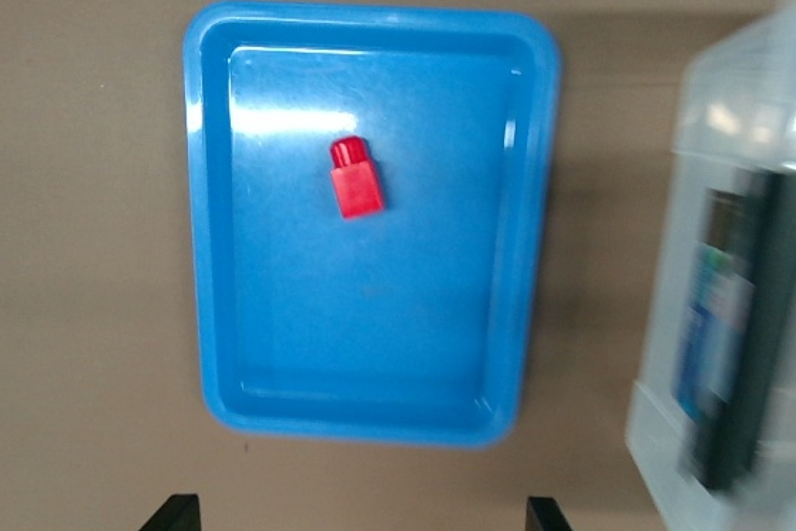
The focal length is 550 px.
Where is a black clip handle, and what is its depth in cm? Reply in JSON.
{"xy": [755, 329], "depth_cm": 27.4}
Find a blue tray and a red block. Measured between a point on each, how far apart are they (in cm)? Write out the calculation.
Blue tray: at (208, 256), depth ~ 43.5 cm
Red block: at (355, 178), depth ~ 40.7 cm
Gap in the image plane ~ 13.0 cm
Depth gap = 43.5 - 40.7 = 2.8 cm
Straight-line distance = sqrt(gap in the image plane**2 + depth gap**2) = sqrt(13.0**2 + 2.8**2) = 13.3 cm
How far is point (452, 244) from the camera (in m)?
0.448
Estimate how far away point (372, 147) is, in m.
0.428
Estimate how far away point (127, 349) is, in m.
0.484
